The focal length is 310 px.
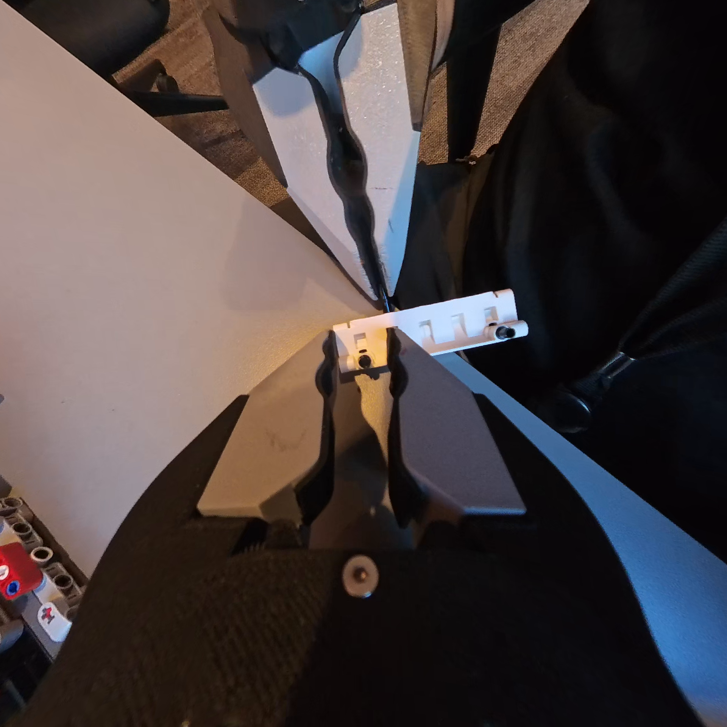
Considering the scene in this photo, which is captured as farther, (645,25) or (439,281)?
(439,281)

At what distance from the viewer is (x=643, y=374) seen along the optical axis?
0.136 m

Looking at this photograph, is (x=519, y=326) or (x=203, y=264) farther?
(x=203, y=264)

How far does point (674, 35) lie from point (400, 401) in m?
0.168

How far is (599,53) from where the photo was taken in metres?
0.133

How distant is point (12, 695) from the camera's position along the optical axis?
115 millimetres

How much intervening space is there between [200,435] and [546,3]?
1.872m

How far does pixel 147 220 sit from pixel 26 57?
0.194 meters

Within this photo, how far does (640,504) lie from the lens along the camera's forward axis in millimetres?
128

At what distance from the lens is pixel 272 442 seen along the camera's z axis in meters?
0.078

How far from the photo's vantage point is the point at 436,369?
0.105 meters

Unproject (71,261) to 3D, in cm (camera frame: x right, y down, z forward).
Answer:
(-17.4, -6.0, 18.1)

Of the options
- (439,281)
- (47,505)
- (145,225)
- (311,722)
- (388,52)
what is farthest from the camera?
(439,281)

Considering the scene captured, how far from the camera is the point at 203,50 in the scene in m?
1.212

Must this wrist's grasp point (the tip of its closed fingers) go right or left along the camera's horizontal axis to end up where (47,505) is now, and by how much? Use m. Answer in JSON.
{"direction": "left", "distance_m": 0.152}

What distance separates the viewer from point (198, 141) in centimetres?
111.8

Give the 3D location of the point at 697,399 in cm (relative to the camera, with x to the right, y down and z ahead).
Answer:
(13.6, 1.5, 12.4)

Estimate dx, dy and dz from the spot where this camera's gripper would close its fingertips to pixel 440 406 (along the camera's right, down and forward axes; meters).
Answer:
(0.023, 0.028, -0.062)

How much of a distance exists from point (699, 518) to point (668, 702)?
6.19 inches

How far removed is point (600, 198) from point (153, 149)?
25.8 cm

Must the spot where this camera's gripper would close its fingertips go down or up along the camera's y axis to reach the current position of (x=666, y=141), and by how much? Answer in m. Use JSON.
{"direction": "up", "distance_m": 0.069}

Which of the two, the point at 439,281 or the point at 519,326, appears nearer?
the point at 519,326

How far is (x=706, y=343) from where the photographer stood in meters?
0.117

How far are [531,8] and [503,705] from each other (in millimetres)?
1851

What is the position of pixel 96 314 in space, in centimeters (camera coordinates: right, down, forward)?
(-15.0, -2.7, 17.1)

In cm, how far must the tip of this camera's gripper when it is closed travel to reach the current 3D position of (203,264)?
10.3

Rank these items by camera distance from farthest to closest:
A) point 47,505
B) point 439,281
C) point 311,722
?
point 439,281 → point 47,505 → point 311,722
